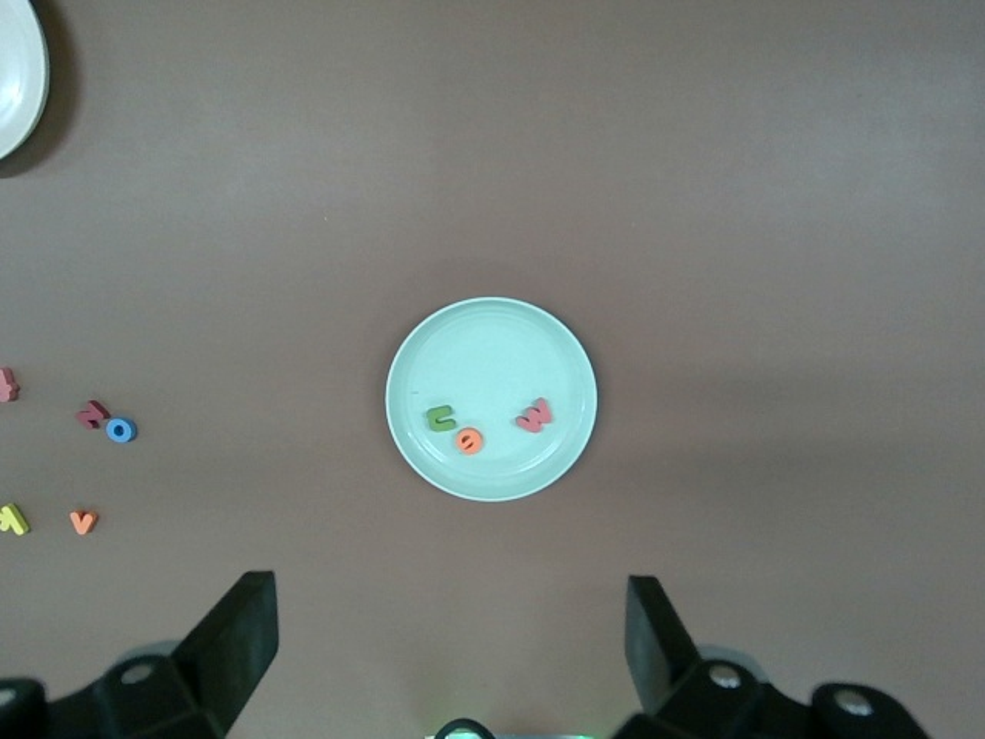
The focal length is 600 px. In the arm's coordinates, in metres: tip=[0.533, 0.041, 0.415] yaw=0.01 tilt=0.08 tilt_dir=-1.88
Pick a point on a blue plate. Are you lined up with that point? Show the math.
Blue plate: pixel (484, 357)
Spot straight below the gripper: (491, 352)
Gap right in the picture ≈ -0.007 m
Gap up in the picture ≈ -0.005 m
Picture right, in the arm's axes = (cos(yaw), sin(yaw)) = (cos(0.01), sin(0.01)) = (1.000, 0.010)
Picture up, in the arm's axes = (-sin(yaw), cos(yaw)) = (-0.010, 1.000)
Move = gap right × picture right + gap up × picture up = -0.007 × (1.000, 0.010) + (-0.005) × (-0.010, 1.000) = (-0.007, -0.005) m
Goal = tip + move = (0.533, 0.041) + (-0.007, -0.005) = (0.526, 0.036) m
Distance to move = √((-0.007)² + (-0.005)²) = 0.009 m
Lined up (within 0.02 m)? 0.009 < 0.02, so yes
